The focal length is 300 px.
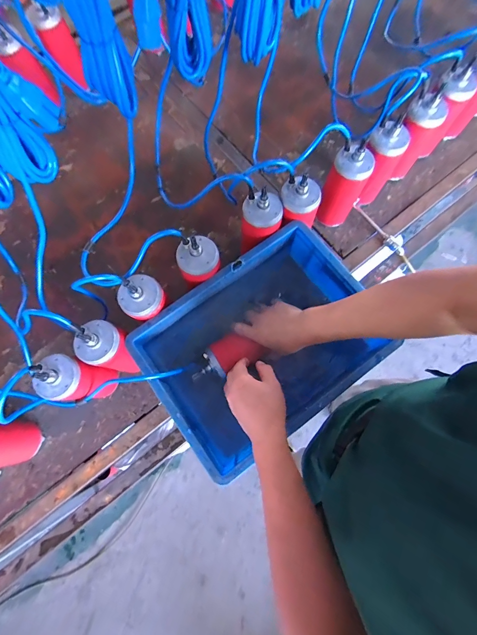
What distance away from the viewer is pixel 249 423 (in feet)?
1.450

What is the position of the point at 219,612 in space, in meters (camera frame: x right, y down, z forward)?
(-0.076, 1.165, 1.186)

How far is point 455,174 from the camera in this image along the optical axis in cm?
73.9

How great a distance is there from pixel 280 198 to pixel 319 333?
0.257 meters

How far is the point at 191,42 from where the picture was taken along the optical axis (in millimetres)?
437

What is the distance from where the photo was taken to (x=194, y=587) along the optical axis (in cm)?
121.1

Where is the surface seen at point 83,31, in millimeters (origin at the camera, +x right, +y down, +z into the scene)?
(-168, -311, 326)

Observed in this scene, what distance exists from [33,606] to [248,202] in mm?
1739

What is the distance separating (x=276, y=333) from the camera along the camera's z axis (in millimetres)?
528

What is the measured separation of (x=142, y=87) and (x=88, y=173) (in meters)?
0.299

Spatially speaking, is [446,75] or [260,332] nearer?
[260,332]

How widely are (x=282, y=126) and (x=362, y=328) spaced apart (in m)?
0.645

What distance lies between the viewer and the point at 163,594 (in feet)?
4.000

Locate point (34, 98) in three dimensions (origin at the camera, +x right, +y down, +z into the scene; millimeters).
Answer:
(-170, -183, 250)

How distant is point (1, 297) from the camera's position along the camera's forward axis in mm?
697

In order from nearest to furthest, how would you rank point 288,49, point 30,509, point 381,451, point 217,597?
point 381,451 → point 30,509 → point 288,49 → point 217,597

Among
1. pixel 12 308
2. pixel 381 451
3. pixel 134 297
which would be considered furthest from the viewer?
pixel 12 308

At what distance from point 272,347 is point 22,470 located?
1.846 feet

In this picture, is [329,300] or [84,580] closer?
[329,300]

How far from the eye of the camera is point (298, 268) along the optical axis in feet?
2.126

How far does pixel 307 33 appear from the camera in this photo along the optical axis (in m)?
0.884

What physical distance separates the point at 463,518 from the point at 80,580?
1.632 m

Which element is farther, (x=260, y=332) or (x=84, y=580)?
(x=84, y=580)
